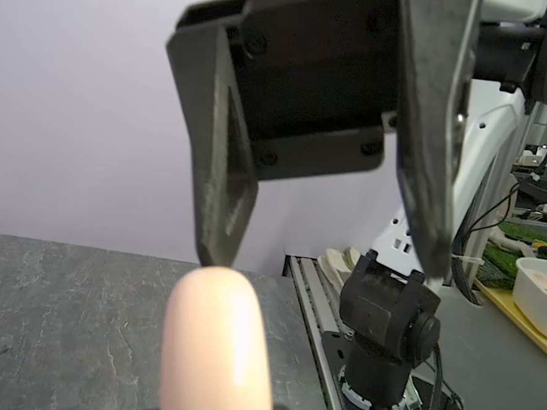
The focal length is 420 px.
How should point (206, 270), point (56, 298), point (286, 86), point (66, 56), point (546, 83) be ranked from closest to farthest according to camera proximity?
point (206, 270), point (286, 86), point (546, 83), point (56, 298), point (66, 56)

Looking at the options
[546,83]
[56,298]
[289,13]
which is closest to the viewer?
[289,13]

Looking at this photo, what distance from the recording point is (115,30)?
631mm

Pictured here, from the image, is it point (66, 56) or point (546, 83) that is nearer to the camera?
point (546, 83)

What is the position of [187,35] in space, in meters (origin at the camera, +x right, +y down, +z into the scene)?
(-0.029, -0.053, 0.137)

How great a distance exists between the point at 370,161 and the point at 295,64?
0.05 m

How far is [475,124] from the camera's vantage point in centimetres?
43.8

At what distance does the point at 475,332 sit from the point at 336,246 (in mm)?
242

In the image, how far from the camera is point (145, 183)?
2.329 feet

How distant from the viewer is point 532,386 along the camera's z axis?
1.903ft

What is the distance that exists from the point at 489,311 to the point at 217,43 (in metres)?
0.73

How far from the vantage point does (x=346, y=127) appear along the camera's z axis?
167 mm

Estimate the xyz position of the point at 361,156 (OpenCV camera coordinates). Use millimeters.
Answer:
(32, -18, 170)

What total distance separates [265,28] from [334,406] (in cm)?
41.1

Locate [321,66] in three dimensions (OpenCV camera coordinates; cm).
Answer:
(1.6, -4.7, 15.6)

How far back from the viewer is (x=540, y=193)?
134.0 centimetres

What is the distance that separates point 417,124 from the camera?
4.24 inches

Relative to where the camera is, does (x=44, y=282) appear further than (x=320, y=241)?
No

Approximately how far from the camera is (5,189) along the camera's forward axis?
68.3 centimetres

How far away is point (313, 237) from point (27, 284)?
0.48m

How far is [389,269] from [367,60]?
30.7 centimetres

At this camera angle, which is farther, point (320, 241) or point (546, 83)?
point (320, 241)

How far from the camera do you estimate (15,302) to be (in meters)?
0.49
